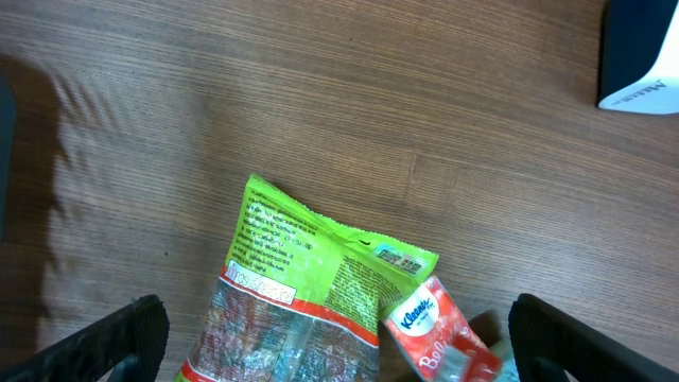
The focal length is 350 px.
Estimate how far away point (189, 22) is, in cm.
25.2
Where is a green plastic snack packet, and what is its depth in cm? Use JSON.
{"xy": [319, 276], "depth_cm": 22.2}
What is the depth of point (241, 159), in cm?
25.5
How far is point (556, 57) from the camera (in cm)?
29.8
